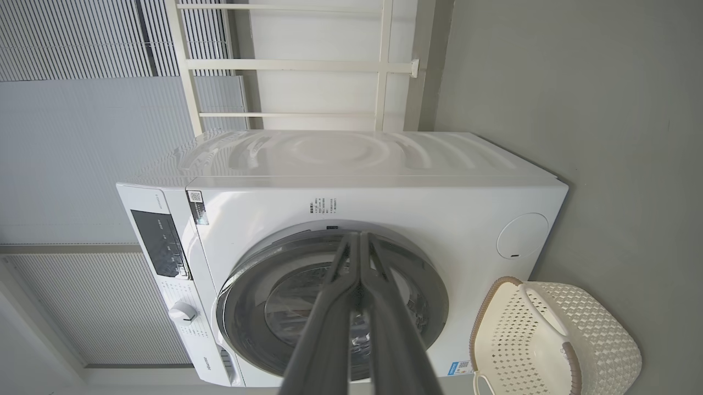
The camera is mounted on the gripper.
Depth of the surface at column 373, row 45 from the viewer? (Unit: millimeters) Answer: 1030
